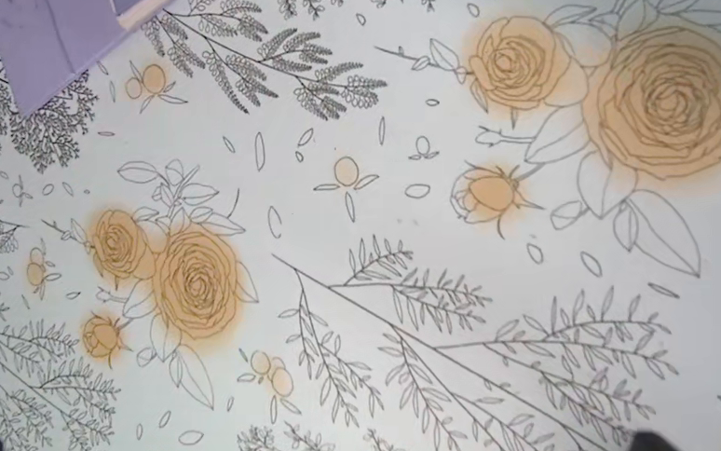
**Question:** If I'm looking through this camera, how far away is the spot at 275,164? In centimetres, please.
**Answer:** 22.6

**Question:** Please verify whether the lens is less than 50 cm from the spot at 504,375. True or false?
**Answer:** true

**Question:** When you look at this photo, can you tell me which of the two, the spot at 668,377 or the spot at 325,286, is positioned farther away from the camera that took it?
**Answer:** spot at 325,286

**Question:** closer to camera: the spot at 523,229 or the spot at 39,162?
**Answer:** spot at 523,229

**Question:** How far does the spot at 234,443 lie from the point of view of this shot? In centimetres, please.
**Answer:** 25.1

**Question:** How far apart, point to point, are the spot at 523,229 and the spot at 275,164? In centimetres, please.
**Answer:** 8.7

